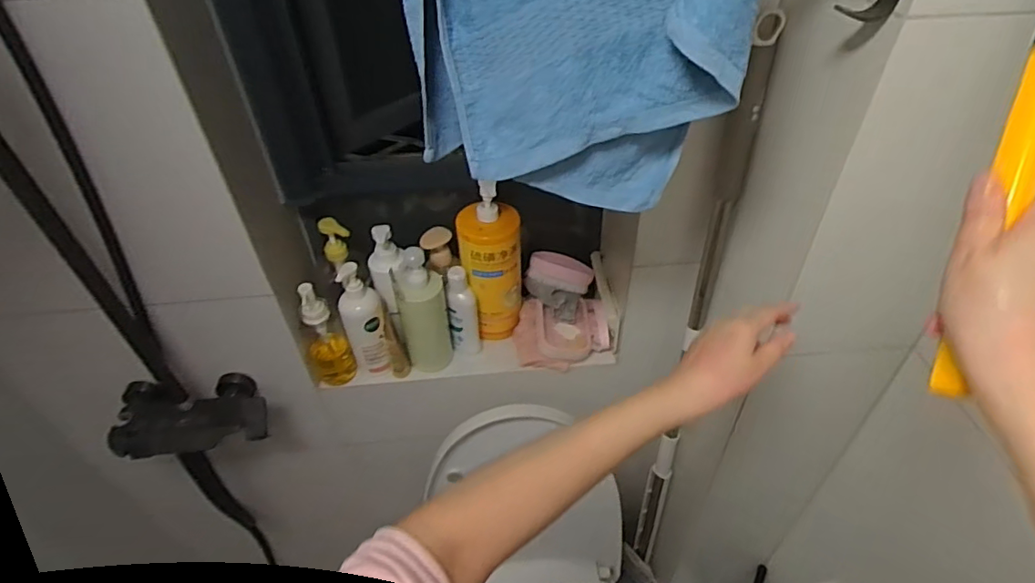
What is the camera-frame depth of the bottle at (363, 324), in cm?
91.9
